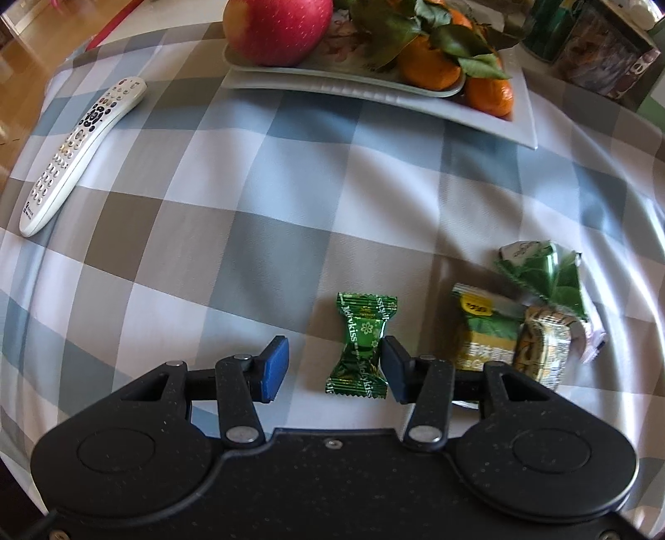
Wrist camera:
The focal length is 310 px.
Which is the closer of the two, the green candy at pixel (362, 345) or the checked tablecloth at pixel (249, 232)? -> green candy
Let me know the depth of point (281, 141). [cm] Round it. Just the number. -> 20
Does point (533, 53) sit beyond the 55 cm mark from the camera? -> Nope.
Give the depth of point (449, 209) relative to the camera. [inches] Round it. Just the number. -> 7
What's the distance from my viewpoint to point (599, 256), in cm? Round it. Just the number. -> 18
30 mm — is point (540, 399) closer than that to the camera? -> Nope.
